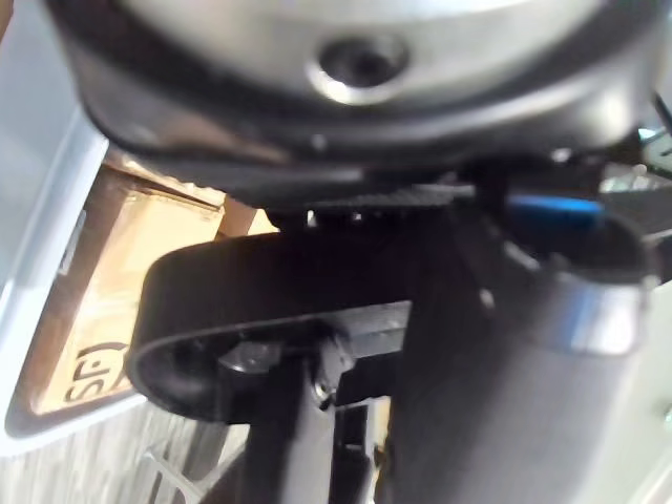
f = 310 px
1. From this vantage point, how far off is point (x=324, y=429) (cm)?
9.3
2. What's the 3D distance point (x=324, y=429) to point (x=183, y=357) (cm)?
4.9
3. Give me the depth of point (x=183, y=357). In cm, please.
9.6
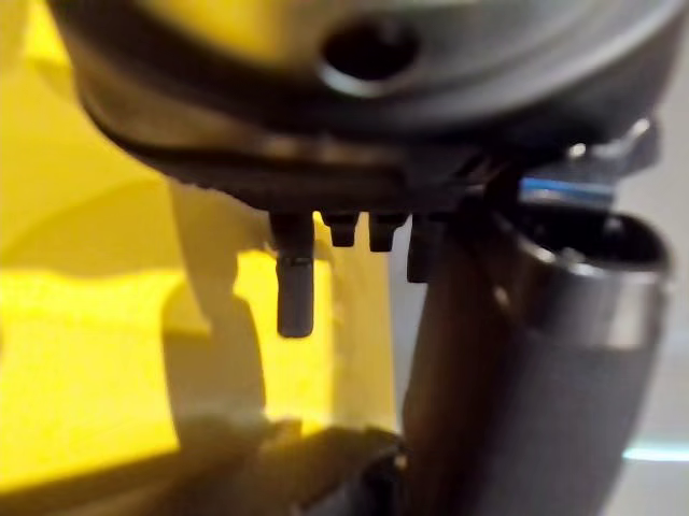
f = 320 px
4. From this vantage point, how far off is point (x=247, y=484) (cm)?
11.9
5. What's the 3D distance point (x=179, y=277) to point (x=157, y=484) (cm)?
6.4
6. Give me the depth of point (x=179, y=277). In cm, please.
10.9
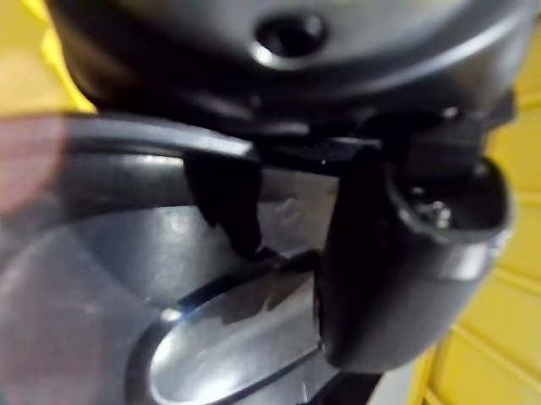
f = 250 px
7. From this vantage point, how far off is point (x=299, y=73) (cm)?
4.5
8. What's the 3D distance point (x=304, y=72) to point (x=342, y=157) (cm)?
2.3
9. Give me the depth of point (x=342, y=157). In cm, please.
6.1
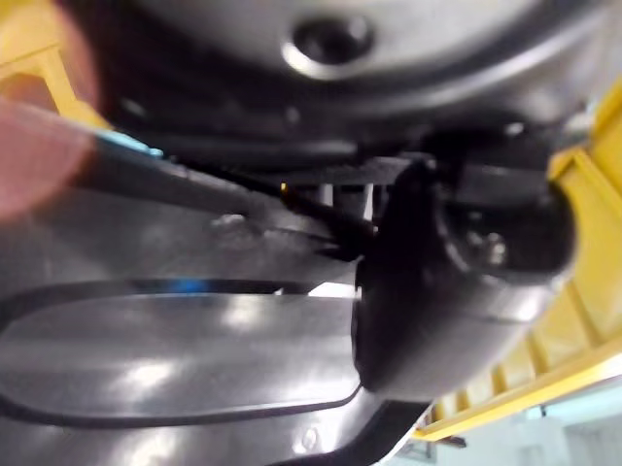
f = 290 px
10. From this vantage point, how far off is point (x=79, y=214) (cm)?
7.4
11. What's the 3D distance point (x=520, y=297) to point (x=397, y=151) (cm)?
3.3
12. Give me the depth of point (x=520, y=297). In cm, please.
4.6
